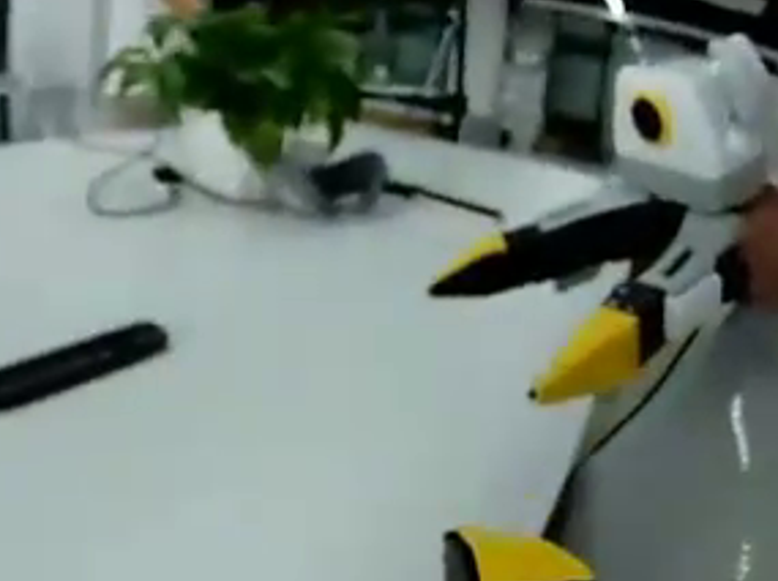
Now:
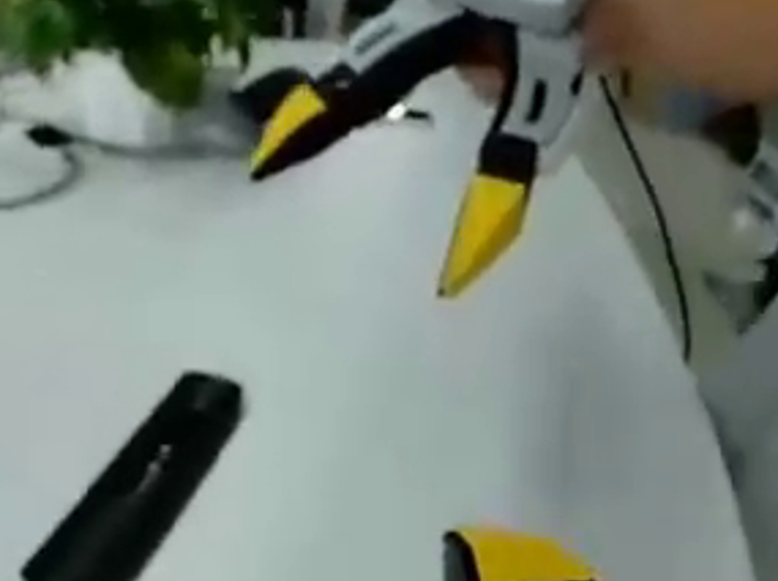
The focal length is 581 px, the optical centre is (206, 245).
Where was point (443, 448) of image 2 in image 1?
[285, 413]
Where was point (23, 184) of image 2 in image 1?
[130, 202]
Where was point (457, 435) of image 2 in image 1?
[304, 410]
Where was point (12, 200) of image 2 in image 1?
[116, 211]
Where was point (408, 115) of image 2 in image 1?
[486, 214]
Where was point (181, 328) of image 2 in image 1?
[169, 304]
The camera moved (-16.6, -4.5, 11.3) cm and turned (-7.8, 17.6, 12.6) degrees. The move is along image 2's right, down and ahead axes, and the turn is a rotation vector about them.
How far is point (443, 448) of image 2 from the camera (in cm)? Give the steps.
Match in image 1: (285, 413)
Lens distortion: too large to triangulate
Depth by eye ~ 26.5 cm
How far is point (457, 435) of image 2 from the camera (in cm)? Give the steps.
Match in image 1: (304, 410)
Lens distortion: too large to triangulate
Depth by eye ~ 27.2 cm
